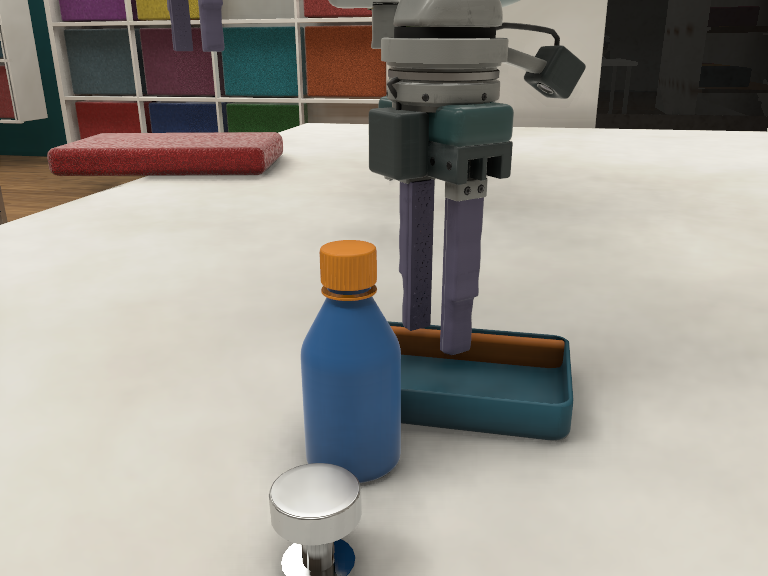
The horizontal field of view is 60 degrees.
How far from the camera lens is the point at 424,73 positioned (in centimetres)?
35.1

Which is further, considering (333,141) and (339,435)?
(333,141)

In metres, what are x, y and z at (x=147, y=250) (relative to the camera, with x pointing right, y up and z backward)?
(-0.264, 0.042, -0.751)

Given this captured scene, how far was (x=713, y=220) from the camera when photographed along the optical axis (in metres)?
0.86

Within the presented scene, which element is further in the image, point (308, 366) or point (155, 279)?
point (155, 279)

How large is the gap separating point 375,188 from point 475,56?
0.72 m

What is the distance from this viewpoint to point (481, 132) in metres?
0.35

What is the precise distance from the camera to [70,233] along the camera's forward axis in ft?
2.70

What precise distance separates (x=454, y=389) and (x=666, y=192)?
2.396ft

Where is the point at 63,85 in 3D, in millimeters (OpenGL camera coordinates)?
(-2220, 1403, -4653)

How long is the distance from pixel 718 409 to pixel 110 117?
4.96 meters

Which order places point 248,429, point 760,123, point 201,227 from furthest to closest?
point 760,123 → point 201,227 → point 248,429

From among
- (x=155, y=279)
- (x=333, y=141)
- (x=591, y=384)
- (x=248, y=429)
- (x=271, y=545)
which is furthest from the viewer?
(x=333, y=141)

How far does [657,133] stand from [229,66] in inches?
133.01

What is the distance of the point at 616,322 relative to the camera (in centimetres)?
54.9

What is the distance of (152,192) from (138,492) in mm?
785

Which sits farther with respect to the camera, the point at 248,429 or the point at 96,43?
the point at 96,43

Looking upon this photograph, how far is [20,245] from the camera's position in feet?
2.54

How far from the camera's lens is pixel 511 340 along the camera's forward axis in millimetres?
463

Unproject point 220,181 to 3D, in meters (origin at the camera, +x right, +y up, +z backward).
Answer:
(-0.275, 0.179, -1.130)

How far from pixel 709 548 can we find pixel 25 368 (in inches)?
17.41

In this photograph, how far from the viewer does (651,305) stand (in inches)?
22.98

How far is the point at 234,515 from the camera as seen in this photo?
32.7cm
